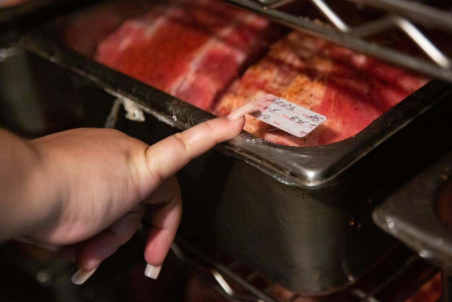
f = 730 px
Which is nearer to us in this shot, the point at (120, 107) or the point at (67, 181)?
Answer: Going with the point at (67, 181).
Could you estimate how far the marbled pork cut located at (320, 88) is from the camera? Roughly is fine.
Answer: 0.59 m.
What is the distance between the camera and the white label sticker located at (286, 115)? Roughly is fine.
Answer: I'd estimate 0.52 m.
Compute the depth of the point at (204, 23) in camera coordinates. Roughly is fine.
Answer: Roughly 0.71 m from the viewpoint.
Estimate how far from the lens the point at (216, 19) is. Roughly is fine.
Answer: Somewhere near 0.72 m.
